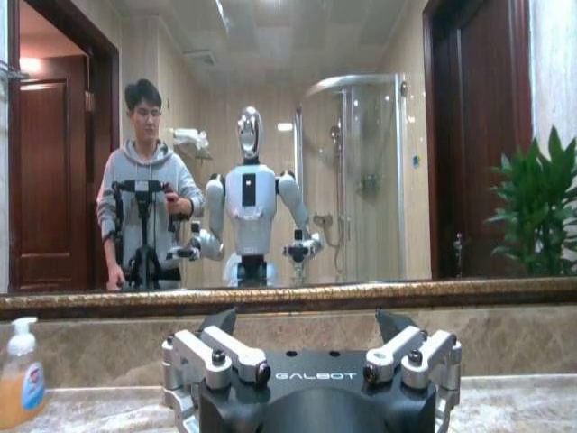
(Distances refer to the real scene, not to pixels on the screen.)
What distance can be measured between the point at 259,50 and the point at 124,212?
4.735ft

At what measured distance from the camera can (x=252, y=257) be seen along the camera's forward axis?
51.83 inches

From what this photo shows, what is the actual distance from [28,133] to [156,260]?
1.086 m

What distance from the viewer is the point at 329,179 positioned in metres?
2.550

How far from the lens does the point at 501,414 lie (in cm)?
43.4

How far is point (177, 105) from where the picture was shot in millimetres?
2096

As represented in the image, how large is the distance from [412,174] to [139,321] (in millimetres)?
1660

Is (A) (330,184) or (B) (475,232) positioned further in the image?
(A) (330,184)

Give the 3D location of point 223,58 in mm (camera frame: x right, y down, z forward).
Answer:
(-547, -952, 2327)

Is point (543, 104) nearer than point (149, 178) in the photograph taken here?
Yes

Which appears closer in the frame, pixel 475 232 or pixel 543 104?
pixel 543 104

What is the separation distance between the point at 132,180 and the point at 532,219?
146.5 centimetres

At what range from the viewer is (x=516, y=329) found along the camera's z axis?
0.535 m

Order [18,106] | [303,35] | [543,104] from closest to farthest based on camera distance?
[543,104] < [18,106] < [303,35]

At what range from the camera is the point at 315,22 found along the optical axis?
2.095 metres

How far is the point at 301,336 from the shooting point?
561 millimetres

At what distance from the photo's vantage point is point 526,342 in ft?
1.746

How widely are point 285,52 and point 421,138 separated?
123.0 centimetres

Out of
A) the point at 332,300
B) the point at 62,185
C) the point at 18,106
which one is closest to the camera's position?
the point at 332,300

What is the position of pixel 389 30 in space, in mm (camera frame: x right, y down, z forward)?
(764, -1081, 2243)

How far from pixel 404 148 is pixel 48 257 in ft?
7.327

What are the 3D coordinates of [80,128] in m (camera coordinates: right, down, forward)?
(-1.240, -0.386, 1.696)

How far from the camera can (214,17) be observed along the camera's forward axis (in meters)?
1.969
